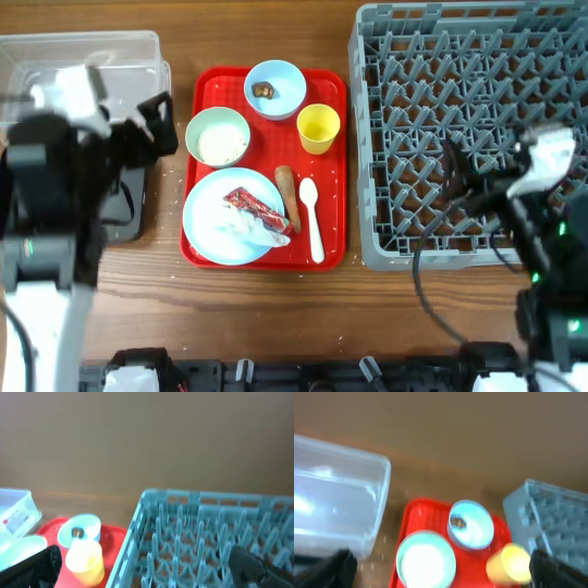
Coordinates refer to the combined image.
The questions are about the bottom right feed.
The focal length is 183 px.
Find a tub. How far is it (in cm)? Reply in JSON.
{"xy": [319, 515], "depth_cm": 37.4}
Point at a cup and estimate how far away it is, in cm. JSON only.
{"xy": [510, 563], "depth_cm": 37.7}
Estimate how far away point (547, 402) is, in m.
0.447
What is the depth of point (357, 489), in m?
0.439
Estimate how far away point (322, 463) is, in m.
0.389
